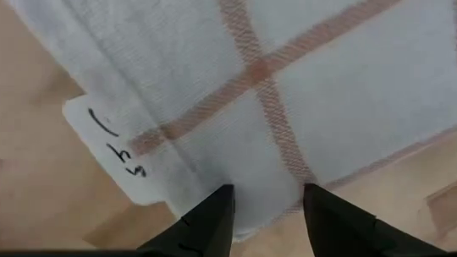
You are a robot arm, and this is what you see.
**Will a move to the left bring the gripper farther from the small white tag? Return JSON.**
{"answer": false}

**Compared to the cloth at (266, 94), is the small white tag more to the left or to the right in this photo? Return JSON.**
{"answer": "left"}

